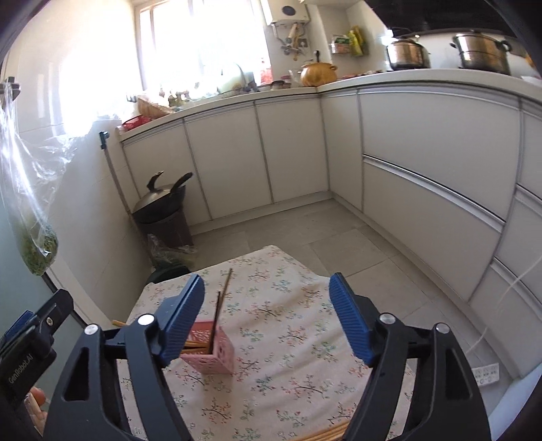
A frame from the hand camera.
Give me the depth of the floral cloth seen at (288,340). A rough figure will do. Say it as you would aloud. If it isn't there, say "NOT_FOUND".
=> thirty-six centimetres
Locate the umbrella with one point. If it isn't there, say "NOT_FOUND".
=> NOT_FOUND
